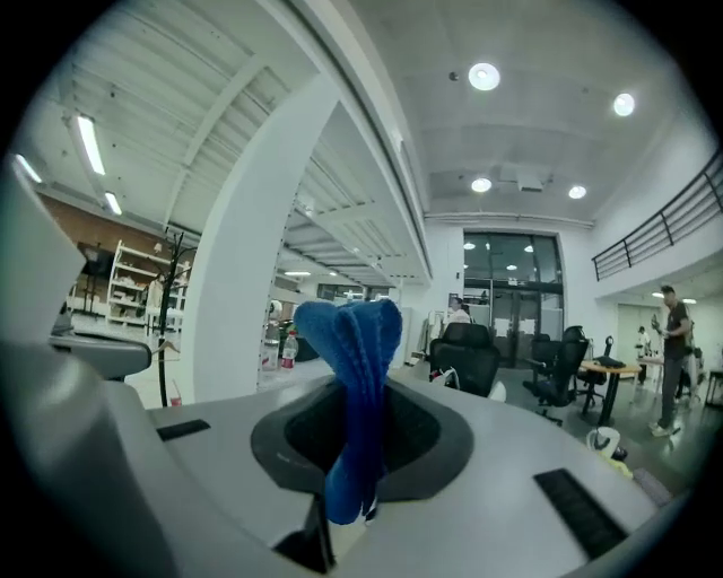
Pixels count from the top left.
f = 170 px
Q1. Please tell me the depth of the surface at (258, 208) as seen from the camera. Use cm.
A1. 45.9 cm.

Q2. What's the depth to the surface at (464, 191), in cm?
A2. 490.2 cm.

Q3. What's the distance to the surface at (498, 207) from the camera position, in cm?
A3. 451.2 cm.

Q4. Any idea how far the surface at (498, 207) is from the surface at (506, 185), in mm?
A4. 923 mm.

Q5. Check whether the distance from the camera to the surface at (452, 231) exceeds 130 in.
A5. Yes.

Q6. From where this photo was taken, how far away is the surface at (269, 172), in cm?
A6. 46.6 cm.

